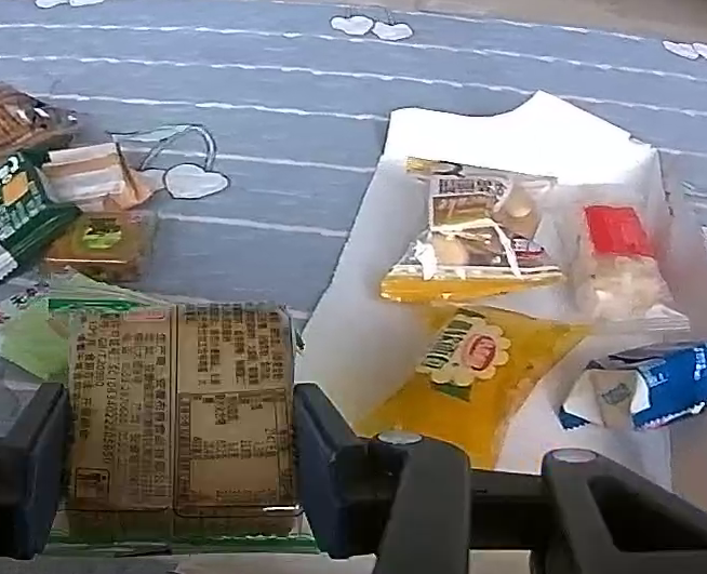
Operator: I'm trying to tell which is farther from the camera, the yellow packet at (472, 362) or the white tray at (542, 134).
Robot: The white tray.
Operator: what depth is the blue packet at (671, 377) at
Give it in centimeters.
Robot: 27.3 centimeters.
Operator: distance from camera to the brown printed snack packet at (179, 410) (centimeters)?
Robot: 12.8 centimeters.
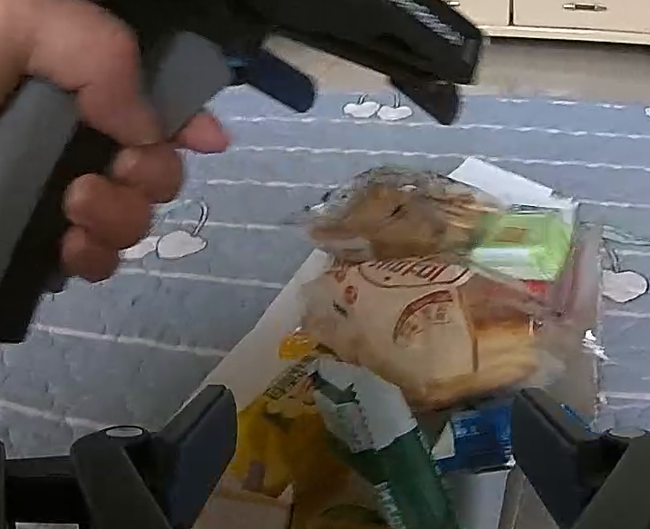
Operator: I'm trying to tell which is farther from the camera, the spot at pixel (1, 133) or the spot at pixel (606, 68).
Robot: The spot at pixel (606, 68).
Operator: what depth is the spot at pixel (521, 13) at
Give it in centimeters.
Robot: 245.2 centimeters.
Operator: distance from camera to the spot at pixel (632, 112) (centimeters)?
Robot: 60.8 centimeters.
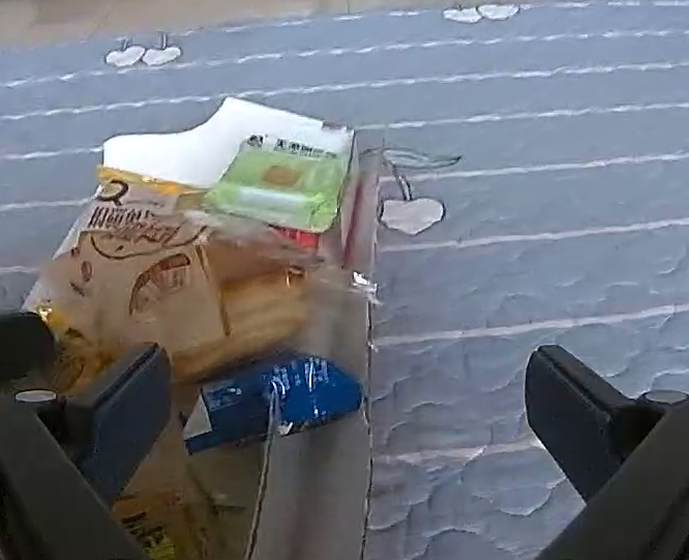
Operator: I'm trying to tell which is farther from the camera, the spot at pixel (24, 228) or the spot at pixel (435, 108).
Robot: The spot at pixel (435, 108).
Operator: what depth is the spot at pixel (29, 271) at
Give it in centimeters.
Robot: 40.2 centimeters.
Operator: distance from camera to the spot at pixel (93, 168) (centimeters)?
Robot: 48.6 centimeters.
